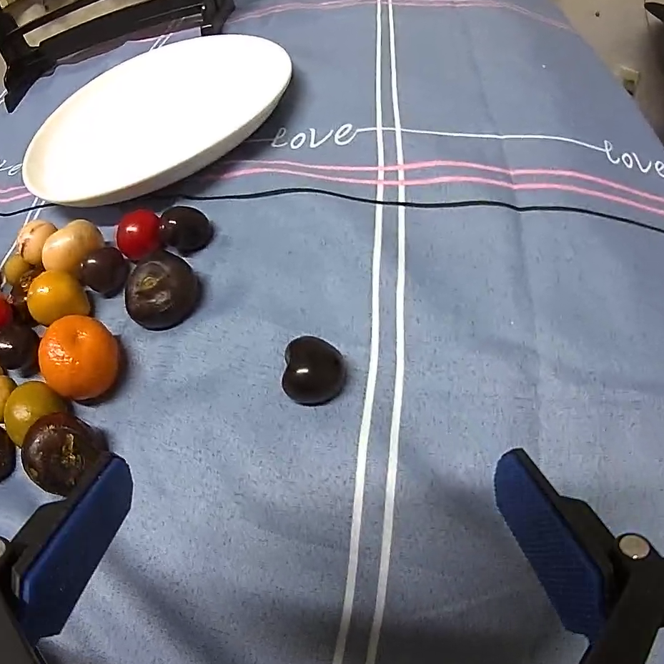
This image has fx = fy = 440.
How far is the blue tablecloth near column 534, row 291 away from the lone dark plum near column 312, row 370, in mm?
122
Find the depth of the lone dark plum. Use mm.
196
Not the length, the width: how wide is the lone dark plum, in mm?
29
